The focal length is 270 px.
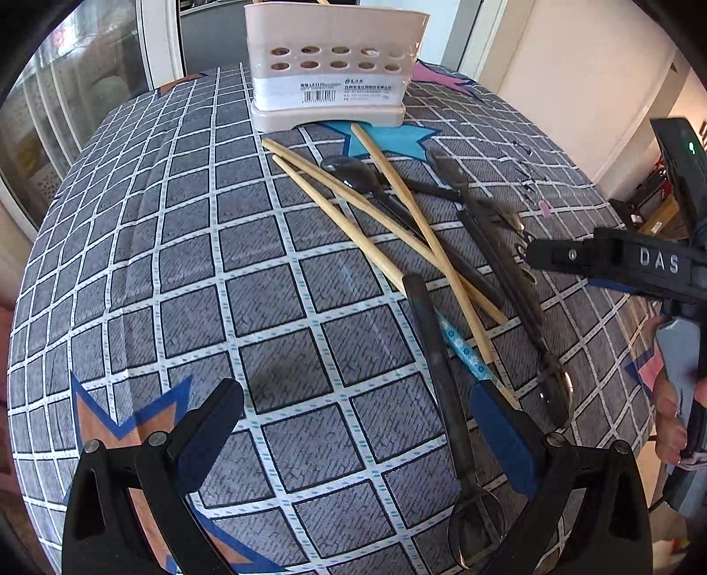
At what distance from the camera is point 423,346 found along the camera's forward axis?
131 millimetres

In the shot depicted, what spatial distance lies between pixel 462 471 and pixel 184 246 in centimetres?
19.9

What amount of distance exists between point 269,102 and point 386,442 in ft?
0.870

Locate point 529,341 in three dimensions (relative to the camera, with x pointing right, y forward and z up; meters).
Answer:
(0.106, 0.142, -0.024)

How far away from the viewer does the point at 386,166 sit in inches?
7.34

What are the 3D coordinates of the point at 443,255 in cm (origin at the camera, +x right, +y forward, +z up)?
(5.1, 15.1, 2.7)

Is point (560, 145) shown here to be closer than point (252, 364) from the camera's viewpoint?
No

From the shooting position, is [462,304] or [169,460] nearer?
[169,460]

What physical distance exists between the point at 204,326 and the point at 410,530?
0.469ft

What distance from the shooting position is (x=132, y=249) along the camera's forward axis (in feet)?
0.454

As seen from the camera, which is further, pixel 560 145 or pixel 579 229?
pixel 560 145

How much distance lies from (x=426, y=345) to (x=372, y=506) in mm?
82

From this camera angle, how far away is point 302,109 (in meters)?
0.196

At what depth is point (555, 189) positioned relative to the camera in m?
0.232

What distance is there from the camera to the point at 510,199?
203 mm

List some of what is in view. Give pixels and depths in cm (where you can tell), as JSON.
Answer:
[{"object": "dark spoon", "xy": [435, 354], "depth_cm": 12.6}, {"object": "utensil holder", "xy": [332, 67]}, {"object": "checked desk", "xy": [133, 266], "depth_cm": 13.3}]

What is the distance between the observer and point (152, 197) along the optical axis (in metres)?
0.160

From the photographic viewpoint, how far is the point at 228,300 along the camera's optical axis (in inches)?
5.21
